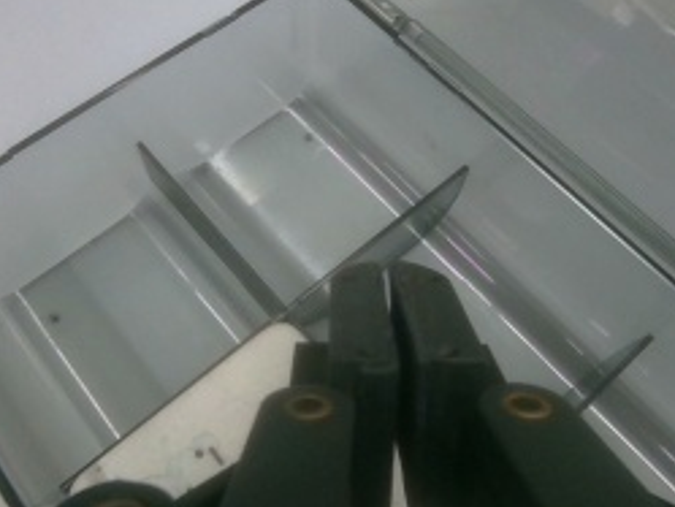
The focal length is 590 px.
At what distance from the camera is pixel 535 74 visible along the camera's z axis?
0.196 metres

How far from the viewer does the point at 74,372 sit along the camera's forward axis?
0.153 metres

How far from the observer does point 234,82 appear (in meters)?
0.161

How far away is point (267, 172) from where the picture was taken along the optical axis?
17.7cm

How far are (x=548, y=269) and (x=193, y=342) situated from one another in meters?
0.096

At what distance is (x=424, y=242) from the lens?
0.550 feet

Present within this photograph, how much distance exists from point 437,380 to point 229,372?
63 mm

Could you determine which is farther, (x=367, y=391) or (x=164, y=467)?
(x=164, y=467)

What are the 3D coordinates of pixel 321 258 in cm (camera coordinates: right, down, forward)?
(-0.5, 0.2, 16.6)

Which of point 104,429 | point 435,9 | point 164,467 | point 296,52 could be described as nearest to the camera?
point 164,467

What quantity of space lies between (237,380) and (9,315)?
3.04 inches

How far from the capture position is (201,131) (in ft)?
0.546

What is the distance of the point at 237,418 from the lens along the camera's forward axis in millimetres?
121

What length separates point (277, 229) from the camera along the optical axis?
17.0 cm

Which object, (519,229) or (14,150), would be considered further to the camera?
(519,229)

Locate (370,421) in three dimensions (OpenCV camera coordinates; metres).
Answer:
(0.004, 0.021, 0.075)

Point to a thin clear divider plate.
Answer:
(402,223)

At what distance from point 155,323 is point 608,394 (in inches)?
4.73
